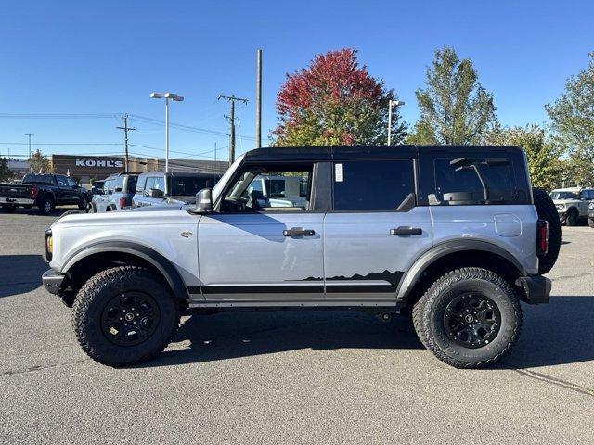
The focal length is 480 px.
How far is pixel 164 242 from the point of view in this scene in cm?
426

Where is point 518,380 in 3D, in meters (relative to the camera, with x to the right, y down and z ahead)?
(1.85, 1.32, 4.00)

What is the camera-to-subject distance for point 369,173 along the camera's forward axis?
14.3 ft

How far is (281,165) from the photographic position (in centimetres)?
447

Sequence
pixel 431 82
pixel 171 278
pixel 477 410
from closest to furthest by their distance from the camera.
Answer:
1. pixel 477 410
2. pixel 171 278
3. pixel 431 82

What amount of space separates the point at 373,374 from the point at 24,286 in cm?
583

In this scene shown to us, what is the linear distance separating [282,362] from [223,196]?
5.27ft

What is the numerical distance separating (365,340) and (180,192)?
8.08 meters

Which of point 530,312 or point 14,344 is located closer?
point 14,344

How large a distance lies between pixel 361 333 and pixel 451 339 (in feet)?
4.01

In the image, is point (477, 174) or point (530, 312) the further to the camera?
point (530, 312)

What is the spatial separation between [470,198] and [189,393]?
2.90 meters

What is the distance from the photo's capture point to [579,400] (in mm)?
3602

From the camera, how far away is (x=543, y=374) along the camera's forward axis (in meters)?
4.13

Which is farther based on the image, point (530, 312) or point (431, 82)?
point (431, 82)

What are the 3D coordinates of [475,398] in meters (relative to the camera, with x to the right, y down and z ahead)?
(1.37, 1.35, 3.67)

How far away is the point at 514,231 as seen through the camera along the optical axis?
4.21m

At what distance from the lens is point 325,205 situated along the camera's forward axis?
432 cm

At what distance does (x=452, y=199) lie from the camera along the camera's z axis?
4316 mm

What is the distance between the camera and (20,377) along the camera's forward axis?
12.9 ft

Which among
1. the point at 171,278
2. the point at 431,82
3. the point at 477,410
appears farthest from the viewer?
the point at 431,82

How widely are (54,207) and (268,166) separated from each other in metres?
20.9

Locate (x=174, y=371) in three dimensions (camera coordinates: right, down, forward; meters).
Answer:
(-1.05, 1.28, 4.12)
